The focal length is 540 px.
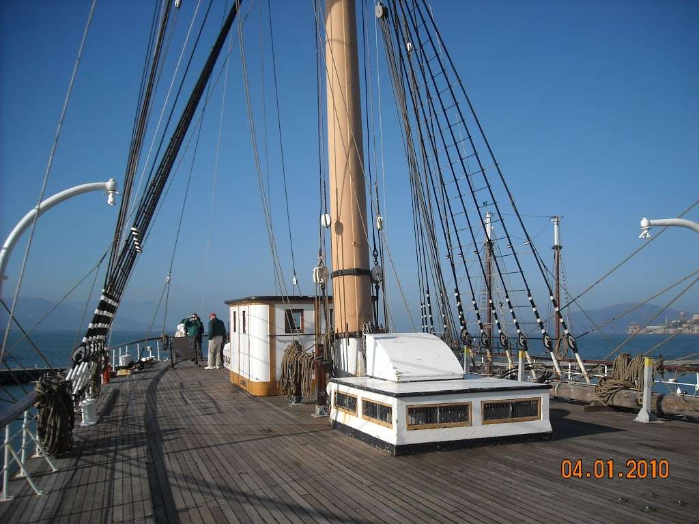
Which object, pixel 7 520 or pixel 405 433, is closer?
pixel 7 520

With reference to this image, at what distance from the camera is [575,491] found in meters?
5.33

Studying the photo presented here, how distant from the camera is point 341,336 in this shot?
10.1m

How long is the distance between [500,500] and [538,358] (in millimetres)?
13115

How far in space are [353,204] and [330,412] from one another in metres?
3.81

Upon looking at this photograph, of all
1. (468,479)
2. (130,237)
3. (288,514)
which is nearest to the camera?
(288,514)

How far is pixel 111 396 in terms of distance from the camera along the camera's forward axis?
1308 cm

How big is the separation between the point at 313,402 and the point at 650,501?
7.27m

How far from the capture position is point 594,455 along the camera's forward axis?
6656 millimetres

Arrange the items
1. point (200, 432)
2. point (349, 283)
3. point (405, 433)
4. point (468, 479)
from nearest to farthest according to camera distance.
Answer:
point (468, 479) < point (405, 433) < point (200, 432) < point (349, 283)

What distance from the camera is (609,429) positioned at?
8.28 m

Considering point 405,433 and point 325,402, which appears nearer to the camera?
point 405,433

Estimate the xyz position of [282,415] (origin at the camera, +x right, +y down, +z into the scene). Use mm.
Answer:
(-1226, 2822, 9953)

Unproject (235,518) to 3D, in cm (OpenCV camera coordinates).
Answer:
(-102, 229, 483)

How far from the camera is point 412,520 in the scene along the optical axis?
4680mm

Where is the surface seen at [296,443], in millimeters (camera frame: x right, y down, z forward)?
(-752, 2576, 7684)

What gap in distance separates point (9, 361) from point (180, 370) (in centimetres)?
4866

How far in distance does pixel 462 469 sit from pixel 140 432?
17.3 feet

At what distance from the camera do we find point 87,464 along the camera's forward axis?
6.84 metres

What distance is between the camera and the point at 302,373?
36.0 ft

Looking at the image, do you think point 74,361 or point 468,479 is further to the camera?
point 74,361

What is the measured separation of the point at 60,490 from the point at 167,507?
5.10ft

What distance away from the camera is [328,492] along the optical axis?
5.44m
